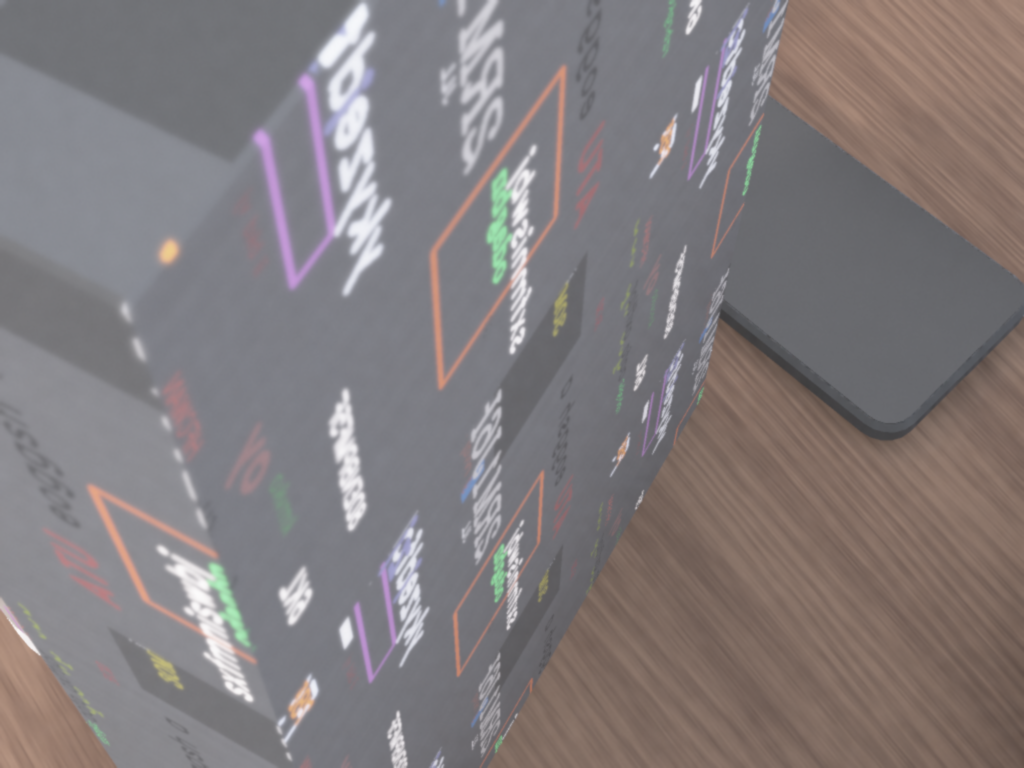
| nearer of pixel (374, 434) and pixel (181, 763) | Pixel (374, 434). |
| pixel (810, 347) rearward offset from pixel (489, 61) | 28.5cm. |
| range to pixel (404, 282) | 19.7cm. |
